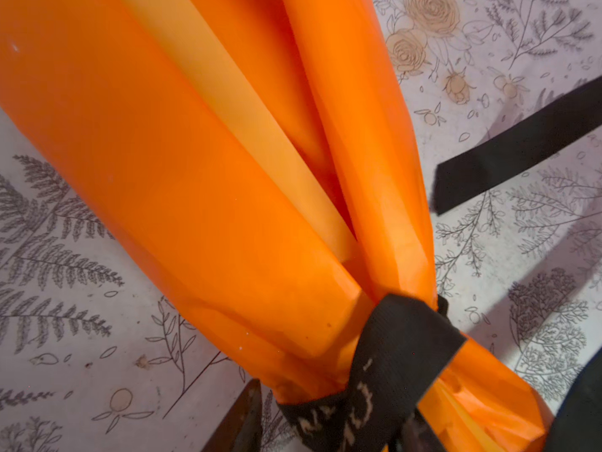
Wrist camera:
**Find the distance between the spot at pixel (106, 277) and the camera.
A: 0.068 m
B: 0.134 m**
B: 0.134 m

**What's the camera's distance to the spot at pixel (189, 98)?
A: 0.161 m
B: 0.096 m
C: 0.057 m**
B: 0.096 m

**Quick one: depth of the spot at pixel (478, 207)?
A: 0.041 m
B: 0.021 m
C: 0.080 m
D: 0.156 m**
D: 0.156 m

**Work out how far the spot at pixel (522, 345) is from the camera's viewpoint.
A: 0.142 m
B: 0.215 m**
A: 0.142 m

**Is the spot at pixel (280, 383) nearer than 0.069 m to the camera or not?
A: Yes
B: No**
B: No

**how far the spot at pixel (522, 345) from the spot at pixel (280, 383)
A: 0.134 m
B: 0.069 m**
A: 0.134 m

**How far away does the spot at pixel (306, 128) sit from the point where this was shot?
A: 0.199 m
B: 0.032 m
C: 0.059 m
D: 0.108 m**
D: 0.108 m

